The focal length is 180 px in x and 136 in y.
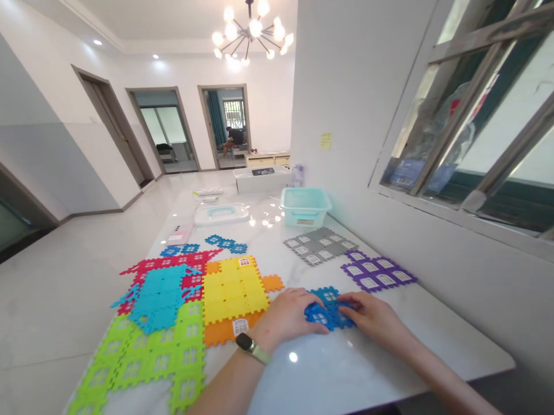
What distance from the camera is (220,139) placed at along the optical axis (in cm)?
650.7

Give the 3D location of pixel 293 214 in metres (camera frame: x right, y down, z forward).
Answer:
(0.053, 0.031, 0.656)

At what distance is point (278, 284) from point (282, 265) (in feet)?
0.238

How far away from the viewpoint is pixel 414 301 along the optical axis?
0.437 m

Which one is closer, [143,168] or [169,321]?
[169,321]

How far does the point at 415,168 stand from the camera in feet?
1.604

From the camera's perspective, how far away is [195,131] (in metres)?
3.485

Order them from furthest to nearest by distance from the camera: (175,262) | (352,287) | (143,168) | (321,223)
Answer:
(143,168)
(321,223)
(175,262)
(352,287)

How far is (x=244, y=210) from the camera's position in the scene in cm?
83.5

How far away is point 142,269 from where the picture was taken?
48.8 cm

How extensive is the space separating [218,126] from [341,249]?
7315 millimetres

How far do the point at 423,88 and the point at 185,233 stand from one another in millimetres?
829

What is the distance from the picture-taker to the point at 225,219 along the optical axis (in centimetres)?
75.9

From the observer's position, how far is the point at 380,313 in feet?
1.118

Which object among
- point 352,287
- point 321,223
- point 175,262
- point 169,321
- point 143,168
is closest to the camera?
point 169,321

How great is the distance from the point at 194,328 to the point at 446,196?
708 millimetres

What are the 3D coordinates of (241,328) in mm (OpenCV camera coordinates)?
(-73, 322, 355)

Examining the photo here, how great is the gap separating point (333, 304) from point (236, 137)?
6.134 meters

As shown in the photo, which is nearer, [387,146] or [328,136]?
[387,146]

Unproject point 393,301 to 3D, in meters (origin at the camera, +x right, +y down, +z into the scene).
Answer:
(0.254, 0.276, 0.438)

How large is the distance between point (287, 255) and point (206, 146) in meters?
4.085

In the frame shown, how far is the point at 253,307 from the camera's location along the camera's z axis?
39.0 cm

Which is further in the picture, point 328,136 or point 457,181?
point 328,136
